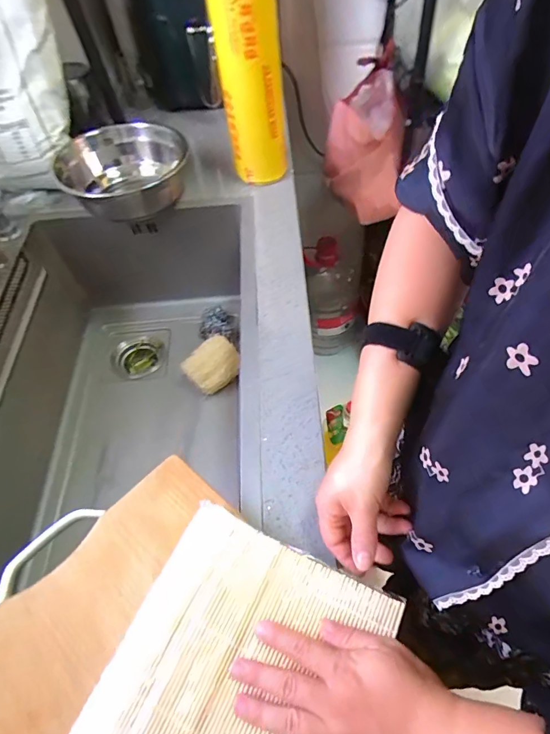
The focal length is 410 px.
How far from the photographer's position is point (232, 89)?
680 mm

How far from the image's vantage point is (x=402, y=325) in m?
0.350

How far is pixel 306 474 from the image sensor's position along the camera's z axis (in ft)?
1.413

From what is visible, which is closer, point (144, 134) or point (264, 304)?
point (264, 304)

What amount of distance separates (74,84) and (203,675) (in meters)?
0.994

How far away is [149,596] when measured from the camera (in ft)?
1.139

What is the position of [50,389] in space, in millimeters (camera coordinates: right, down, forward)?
(-471, 57, 913)

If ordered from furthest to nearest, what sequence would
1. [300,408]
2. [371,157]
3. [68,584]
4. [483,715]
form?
1. [371,157]
2. [300,408]
3. [68,584]
4. [483,715]

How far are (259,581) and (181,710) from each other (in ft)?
0.353

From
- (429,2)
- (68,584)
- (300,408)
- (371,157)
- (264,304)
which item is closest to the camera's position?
(68,584)

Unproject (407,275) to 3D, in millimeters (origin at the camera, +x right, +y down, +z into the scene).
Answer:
(114, -74, 354)

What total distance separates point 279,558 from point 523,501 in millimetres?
209

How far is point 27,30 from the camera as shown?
77.6 cm

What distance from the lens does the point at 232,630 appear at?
32.0 centimetres

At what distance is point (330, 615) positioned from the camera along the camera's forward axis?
0.322m

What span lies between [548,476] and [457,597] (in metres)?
0.127

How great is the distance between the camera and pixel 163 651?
315 millimetres

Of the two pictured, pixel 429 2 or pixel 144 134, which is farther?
pixel 144 134

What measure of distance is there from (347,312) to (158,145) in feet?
2.806

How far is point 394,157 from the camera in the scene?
94.1 centimetres

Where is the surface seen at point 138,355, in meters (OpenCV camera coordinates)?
(-0.279, -0.015, 0.890)

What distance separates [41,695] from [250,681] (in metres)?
0.168

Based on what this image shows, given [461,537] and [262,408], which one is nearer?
[461,537]
